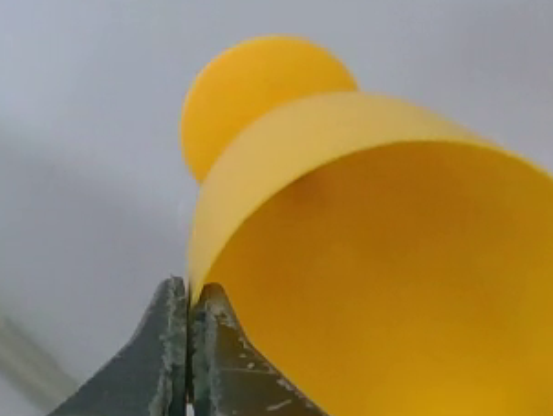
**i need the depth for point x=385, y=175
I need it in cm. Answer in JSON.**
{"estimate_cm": 19.6}

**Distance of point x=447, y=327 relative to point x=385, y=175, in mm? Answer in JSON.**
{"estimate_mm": 42}

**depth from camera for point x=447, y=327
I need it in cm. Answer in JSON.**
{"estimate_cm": 18.5}

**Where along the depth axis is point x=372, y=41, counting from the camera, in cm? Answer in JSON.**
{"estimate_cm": 60.2}

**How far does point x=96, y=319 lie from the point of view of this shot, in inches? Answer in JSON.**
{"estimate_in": 30.4}

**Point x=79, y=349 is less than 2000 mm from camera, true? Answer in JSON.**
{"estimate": true}

